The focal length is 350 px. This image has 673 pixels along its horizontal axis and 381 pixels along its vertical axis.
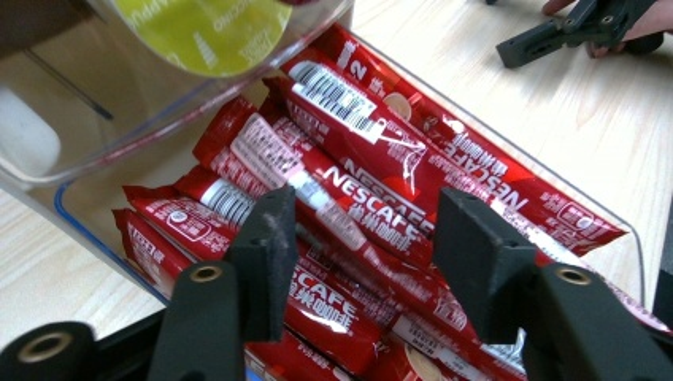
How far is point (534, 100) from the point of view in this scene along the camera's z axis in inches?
9.98

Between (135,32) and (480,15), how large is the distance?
0.325m

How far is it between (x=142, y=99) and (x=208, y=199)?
43 mm

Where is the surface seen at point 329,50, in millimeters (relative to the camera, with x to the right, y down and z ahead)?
(-3, -60, 145)

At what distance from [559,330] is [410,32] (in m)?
0.287

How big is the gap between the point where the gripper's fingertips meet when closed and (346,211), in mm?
8

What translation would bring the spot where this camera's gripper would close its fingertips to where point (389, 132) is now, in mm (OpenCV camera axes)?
(9, -28, 8)

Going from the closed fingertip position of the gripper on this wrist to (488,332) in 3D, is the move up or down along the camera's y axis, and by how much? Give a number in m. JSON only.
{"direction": "down", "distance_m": 0.022}

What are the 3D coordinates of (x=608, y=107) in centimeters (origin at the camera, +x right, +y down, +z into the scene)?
(20.3, -6.3, 25.5)

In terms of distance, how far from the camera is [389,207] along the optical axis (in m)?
0.121

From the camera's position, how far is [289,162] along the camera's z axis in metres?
0.111

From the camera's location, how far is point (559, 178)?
21.6 centimetres

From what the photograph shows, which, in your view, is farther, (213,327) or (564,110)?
(564,110)

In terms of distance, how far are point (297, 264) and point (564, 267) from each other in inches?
2.73

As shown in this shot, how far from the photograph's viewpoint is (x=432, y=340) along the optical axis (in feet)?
0.356

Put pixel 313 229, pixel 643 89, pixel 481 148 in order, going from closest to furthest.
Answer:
pixel 313 229
pixel 481 148
pixel 643 89

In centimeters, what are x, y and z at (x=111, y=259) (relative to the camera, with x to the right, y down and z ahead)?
(-6.9, 2.1, 10.6)

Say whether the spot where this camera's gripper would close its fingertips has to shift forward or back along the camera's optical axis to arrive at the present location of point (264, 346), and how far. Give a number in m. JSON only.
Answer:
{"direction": "back", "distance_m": 0.019}

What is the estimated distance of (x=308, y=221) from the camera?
10.7cm

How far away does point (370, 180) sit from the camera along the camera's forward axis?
12.3 centimetres

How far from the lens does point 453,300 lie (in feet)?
0.334

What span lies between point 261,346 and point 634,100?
0.321 m

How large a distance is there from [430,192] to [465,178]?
1.3cm

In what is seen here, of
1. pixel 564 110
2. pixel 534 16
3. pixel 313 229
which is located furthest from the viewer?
pixel 534 16

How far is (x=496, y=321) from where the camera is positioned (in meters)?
0.070

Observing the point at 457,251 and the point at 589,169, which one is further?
the point at 589,169

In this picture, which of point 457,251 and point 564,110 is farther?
point 564,110
